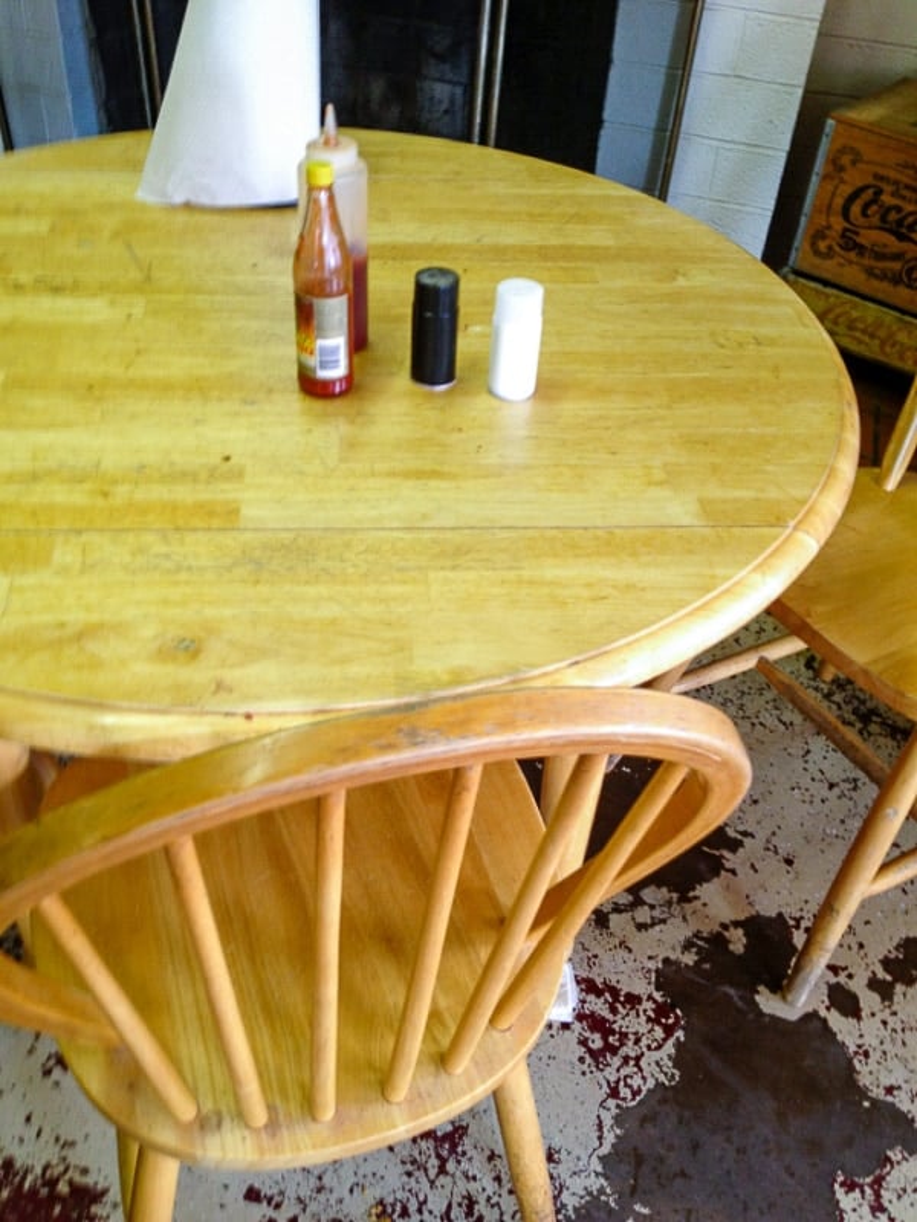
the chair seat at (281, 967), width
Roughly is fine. 0.4 m.
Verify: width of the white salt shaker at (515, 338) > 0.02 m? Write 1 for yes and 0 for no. 1
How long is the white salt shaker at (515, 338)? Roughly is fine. 0.1 m.
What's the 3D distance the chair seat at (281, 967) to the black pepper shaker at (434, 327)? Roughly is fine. 0.5 m.
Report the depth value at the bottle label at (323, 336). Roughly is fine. 1.2 m.
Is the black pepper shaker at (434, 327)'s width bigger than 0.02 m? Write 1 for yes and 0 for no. 1
